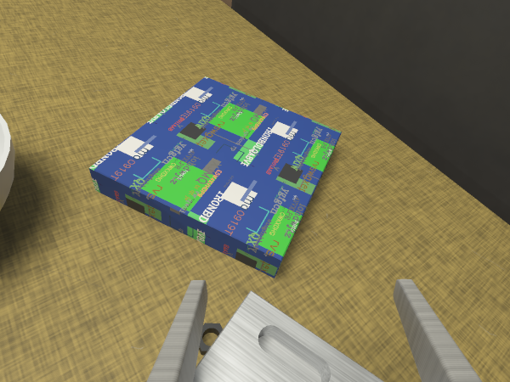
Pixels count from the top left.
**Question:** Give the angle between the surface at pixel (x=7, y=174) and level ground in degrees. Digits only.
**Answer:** 80

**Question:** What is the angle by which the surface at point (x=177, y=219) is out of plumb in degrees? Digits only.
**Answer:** 0

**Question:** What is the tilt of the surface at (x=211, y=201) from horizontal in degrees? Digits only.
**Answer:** 0

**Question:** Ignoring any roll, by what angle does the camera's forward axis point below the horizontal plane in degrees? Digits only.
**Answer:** 48

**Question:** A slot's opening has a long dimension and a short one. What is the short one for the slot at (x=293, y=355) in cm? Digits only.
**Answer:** 1.2

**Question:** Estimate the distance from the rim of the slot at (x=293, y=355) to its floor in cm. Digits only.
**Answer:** 1.4

